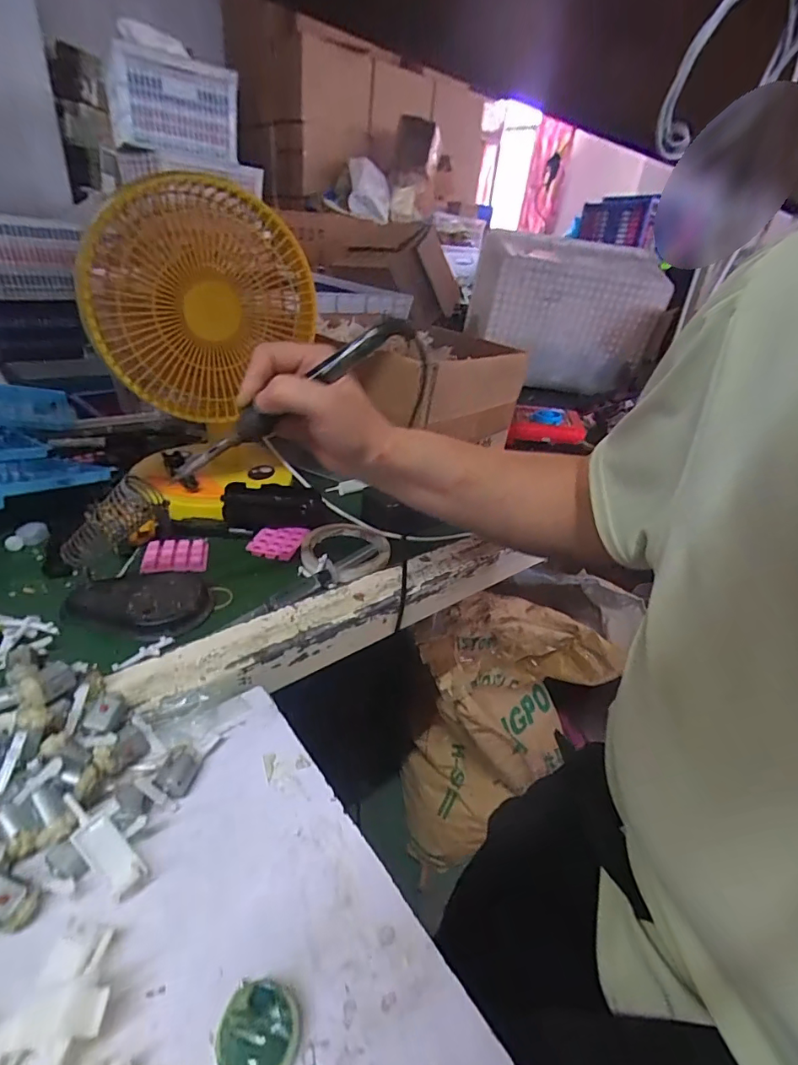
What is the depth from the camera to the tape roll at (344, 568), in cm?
52.6
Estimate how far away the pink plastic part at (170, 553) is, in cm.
49.0
